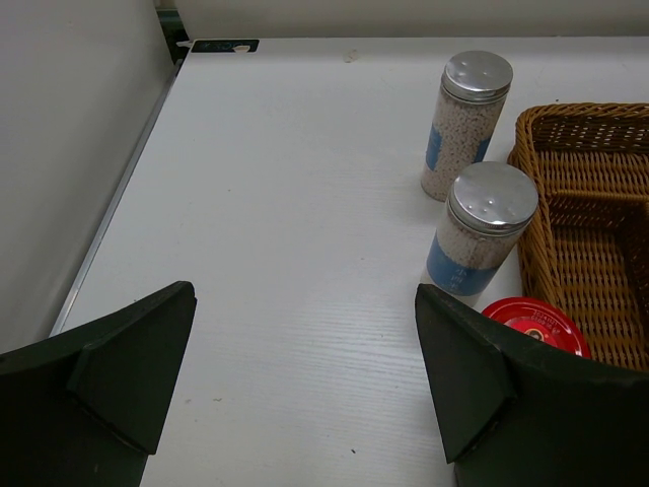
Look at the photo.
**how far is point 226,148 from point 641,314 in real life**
19.1in

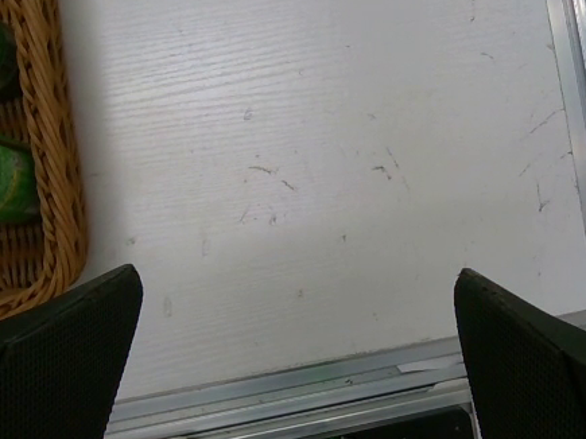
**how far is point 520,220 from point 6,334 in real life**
14.1in

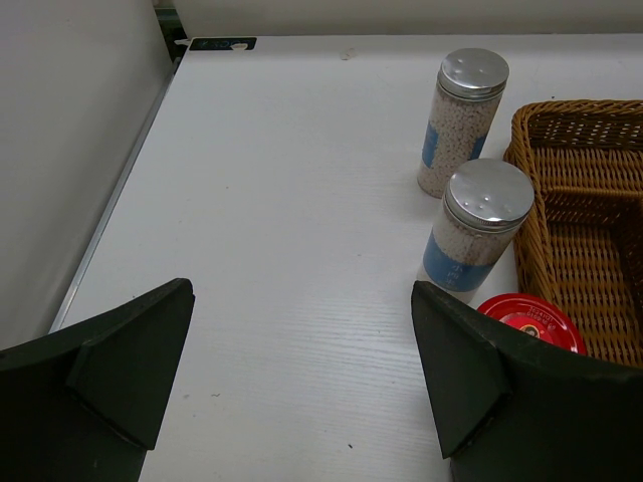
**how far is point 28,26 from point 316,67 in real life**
13.9in

